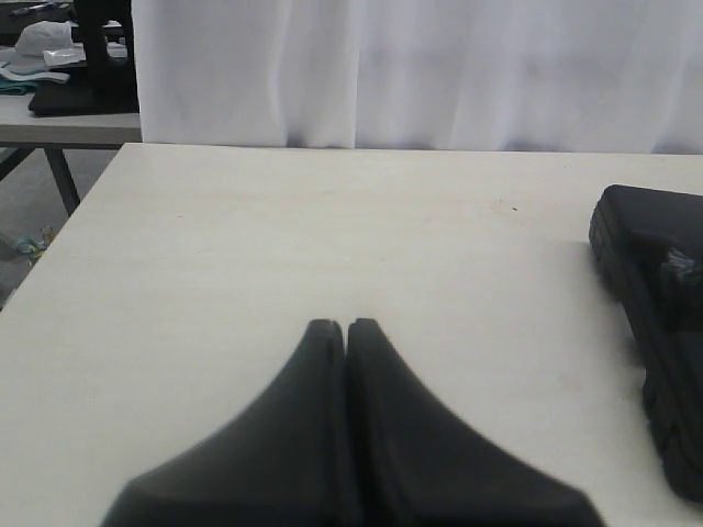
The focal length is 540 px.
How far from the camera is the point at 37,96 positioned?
2.901ft

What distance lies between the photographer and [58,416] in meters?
0.359

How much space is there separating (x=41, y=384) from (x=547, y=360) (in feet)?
1.197

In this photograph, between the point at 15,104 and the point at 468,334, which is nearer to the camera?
the point at 468,334

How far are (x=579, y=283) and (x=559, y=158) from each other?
0.938ft

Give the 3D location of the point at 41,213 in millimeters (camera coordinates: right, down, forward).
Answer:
(-1168, -98, 2070)

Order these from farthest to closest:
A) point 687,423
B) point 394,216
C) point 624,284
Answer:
point 394,216 → point 624,284 → point 687,423

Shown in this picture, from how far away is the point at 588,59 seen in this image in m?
0.677

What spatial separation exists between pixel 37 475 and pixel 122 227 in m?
0.288

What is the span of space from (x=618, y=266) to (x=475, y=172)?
0.269 metres

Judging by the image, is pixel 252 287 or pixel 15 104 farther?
pixel 15 104

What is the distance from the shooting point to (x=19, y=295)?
1.519 ft

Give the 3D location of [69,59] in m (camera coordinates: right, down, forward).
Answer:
(-0.484, -0.311, 0.946)

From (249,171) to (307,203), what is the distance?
0.112 meters

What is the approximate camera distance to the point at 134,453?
0.337m

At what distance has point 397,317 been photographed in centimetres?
44.8

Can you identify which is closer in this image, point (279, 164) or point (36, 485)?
point (36, 485)

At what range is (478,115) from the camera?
71.9 centimetres

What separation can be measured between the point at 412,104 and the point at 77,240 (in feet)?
1.419

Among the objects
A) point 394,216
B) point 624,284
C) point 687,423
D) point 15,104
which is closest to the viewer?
point 687,423

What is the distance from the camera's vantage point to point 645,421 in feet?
1.188

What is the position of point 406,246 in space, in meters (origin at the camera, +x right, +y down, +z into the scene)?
(0.058, 0.007, 0.540)

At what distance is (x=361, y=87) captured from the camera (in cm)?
70.4
